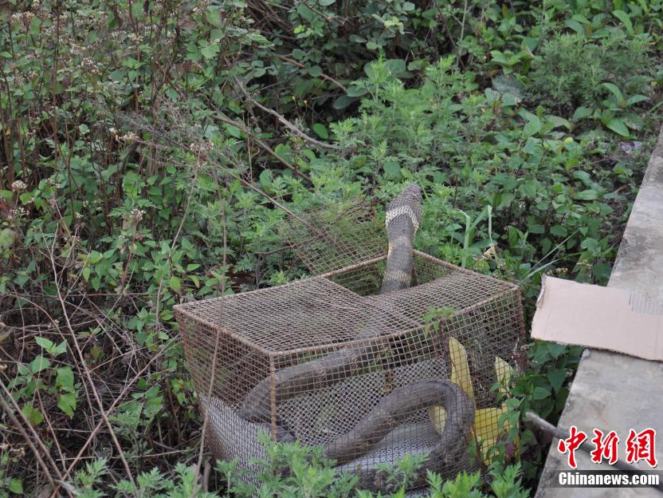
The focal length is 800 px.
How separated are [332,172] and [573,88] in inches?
95.8

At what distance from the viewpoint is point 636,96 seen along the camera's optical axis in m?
5.77

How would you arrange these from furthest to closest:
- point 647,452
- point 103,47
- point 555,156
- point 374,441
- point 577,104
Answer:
point 577,104 > point 555,156 > point 103,47 > point 374,441 > point 647,452

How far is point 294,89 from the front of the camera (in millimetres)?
6087

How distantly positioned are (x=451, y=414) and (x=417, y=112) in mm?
2441

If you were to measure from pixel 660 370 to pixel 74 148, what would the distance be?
9.45ft

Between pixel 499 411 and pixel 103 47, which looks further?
pixel 103 47

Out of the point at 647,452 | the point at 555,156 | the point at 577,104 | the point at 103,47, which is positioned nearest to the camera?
the point at 647,452

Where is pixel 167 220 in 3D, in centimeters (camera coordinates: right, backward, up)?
(-85, -415, 15)

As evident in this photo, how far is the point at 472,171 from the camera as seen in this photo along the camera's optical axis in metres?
4.89

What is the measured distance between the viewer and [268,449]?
261 cm

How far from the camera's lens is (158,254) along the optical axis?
3.59 m

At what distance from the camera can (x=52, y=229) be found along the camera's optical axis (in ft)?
12.9

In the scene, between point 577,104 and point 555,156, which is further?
point 577,104

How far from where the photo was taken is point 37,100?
159 inches

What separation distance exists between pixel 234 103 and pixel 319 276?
2.05 meters

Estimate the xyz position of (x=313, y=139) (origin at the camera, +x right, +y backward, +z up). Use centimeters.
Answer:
(-12, -554, 75)

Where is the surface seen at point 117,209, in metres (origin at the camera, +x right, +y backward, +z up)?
(-1.01, -3.80, 0.19)

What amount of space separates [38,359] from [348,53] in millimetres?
3932

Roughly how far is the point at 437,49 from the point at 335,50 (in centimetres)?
89

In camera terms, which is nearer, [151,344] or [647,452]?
[647,452]

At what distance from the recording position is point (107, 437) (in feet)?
11.0

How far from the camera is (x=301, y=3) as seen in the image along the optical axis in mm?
5927
